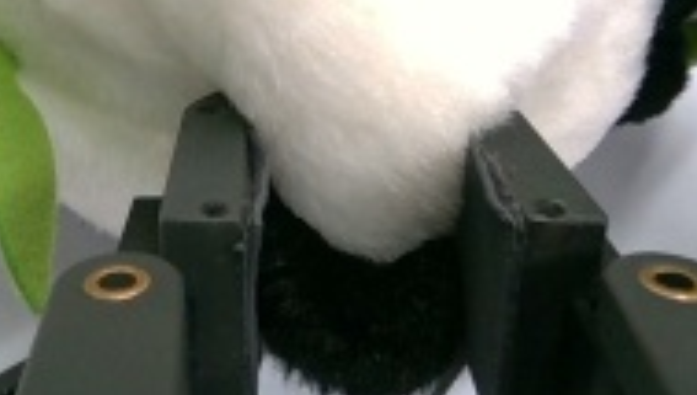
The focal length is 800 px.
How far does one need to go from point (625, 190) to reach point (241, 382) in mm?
185

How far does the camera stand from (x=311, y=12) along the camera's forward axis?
3.21 inches

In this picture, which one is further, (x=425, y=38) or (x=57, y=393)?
(x=425, y=38)

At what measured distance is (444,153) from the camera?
0.088 meters

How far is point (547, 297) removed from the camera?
7.5cm

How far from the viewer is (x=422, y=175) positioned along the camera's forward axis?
8.9 cm

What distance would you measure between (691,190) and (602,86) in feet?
0.527

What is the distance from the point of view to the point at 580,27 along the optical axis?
99mm

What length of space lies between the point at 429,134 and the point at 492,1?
16 mm

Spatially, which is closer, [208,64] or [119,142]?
[208,64]

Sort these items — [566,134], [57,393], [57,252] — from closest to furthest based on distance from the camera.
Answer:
1. [57,393]
2. [566,134]
3. [57,252]

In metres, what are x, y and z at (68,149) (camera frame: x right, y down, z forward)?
(-0.043, -0.007, 0.120)

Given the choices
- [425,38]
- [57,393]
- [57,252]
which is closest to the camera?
[57,393]

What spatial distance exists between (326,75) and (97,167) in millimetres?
51

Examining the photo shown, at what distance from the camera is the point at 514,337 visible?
0.252 feet

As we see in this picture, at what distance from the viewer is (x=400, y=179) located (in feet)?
0.289

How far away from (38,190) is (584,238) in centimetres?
8.2

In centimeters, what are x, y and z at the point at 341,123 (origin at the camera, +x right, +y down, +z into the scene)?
(-0.1, -0.8, 8.5)

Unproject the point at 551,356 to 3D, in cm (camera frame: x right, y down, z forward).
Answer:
(1.9, 1.4, 7.8)

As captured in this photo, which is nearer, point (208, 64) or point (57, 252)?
point (208, 64)

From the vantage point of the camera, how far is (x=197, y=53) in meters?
0.093

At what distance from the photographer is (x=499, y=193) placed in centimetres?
8.0
